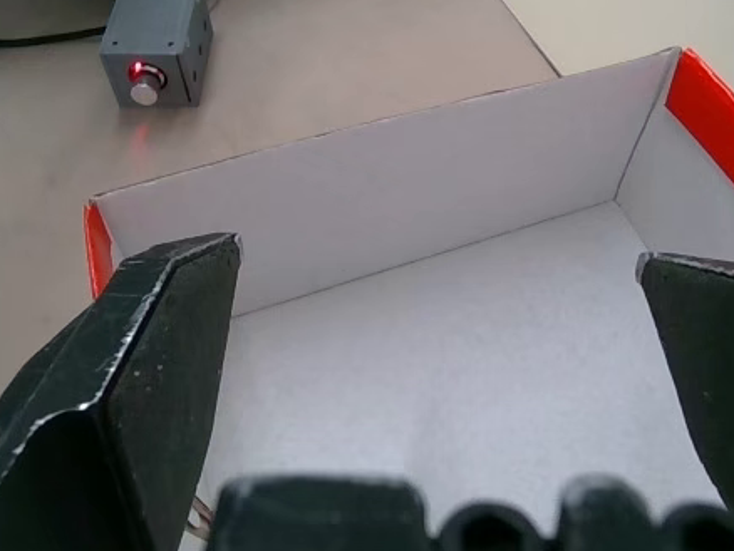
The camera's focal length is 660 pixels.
Say which is nearer to the lens: point 206,312 or point 126,541.
Answer:
point 126,541
Measure how far point 709,175 and point 186,51 are from each other. Answer in cm. No need to be exact.
Answer:
23
how about point 186,51, is it farther than 40 cm from the camera
Yes or no?
Answer:
no
is point 39,138 behind point 649,267 depth-wise
Yes or no?
Answer:
yes
How far from point 649,267 is point 126,541? Answer in cm. No need to be exact.
Answer:
8
Check: point 709,175 nearer than 14 cm to camera? Yes or no?
Answer:
no
